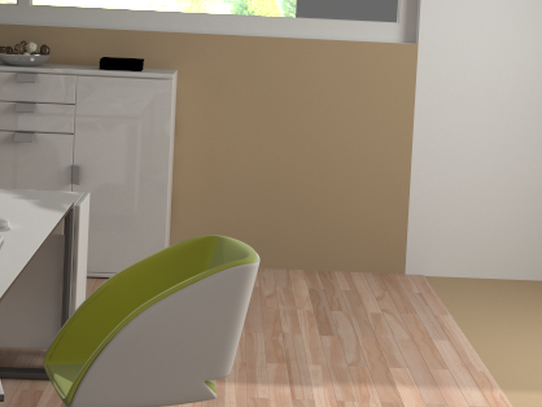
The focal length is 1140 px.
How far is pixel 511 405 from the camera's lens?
4557 millimetres

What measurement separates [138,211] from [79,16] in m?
1.18

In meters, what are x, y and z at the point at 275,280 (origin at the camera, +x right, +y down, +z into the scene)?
(0.02, 0.41, 6.26)

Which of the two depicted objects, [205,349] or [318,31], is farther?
[318,31]

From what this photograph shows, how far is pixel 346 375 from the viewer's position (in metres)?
4.80

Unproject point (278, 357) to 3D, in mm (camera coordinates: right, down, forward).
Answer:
(31, 644, 4989)

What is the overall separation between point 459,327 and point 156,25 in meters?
2.34

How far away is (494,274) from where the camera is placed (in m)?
6.57

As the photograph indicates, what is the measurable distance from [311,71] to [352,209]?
0.81m

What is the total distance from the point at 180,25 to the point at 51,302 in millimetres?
2265

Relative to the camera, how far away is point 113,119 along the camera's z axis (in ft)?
19.5

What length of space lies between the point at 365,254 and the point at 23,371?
8.13 ft

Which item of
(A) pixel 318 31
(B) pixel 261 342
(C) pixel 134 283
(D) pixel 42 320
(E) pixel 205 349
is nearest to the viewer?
(E) pixel 205 349

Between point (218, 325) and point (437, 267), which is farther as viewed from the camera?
point (437, 267)

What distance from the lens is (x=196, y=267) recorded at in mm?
3492

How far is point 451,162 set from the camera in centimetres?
644

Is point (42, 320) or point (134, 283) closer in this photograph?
point (134, 283)

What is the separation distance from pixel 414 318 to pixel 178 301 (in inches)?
108

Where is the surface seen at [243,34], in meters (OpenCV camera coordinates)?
(-0.16, -0.95, 6.36)

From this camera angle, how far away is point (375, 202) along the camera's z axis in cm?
647

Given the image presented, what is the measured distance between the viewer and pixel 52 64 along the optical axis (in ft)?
20.5

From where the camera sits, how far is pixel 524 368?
5009 mm

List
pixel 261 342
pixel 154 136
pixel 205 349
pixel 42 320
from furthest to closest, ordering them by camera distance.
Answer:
pixel 154 136
pixel 261 342
pixel 42 320
pixel 205 349
